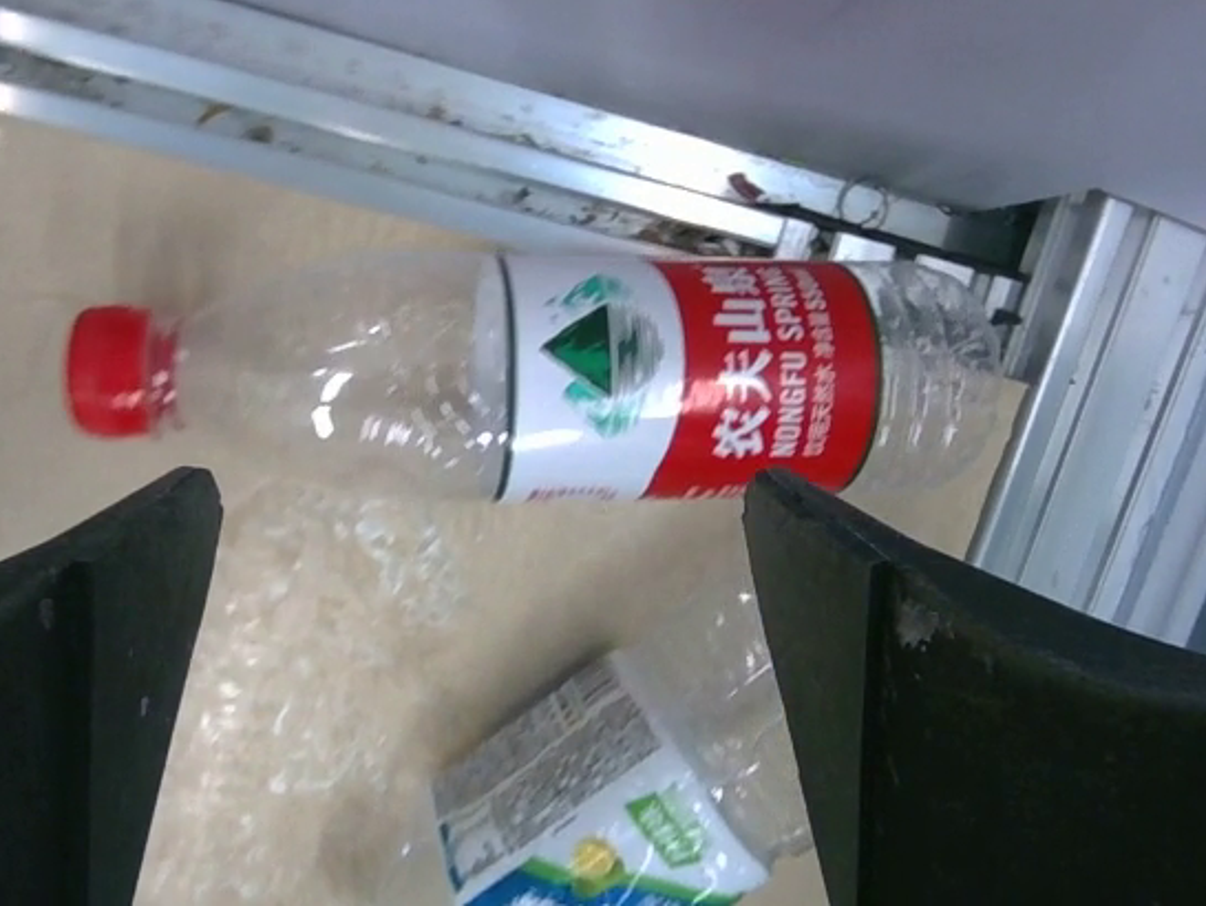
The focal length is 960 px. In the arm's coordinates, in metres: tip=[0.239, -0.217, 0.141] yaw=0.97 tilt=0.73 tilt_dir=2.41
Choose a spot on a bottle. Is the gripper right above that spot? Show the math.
Bottle: at (502, 376)
Spot straight below the gripper: (447, 404)
Offset right in the image ≈ 0.012 m
Offset up in the image ≈ 0.007 m
Image right, in the arm's axes = (cos(yaw), sin(yaw)) = (cos(0.97), sin(0.97)) = (0.565, 0.825)
Image up, in the arm's axes = (-sin(yaw), cos(yaw)) = (-0.825, 0.565)
Move = offset right * image right + offset up * image up = 0.012 * (0.565, 0.825) + 0.007 * (-0.825, 0.565) = (0.001, 0.014) m
Goal = tip + move = (0.239, -0.217) + (0.001, 0.014) = (0.240, -0.203) m
Distance to move = sqrt(0.001^2 + 0.014^2) = 0.014 m
Lined up (within 0.02 m)? 0.014 < 0.02, so yes
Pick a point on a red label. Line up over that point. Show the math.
Red label: at (780, 392)
Spot straight below the gripper: (447, 404)
Offset right in the image ≈ 0.078 m
Offset up in the image ≈ 0.003 m
Image right, in the arm's axes = (cos(yaw), sin(yaw)) = (cos(0.97), sin(0.97)) = (0.565, 0.825)
Image up, in the arm's axes = (-sin(yaw), cos(yaw)) = (-0.825, 0.565)
Move = offset right * image right + offset up * image up = 0.078 * (0.565, 0.825) + 0.003 * (-0.825, 0.565) = (0.042, 0.066) m
Goal = tip + move = (0.239, -0.217) + (0.042, 0.066) = (0.281, -0.151) m
Distance to move = sqrt(0.042^2 + 0.066^2) = 0.078 m
Lined up before the move (within 0.02 m)? 0.078 >= 0.02, so no
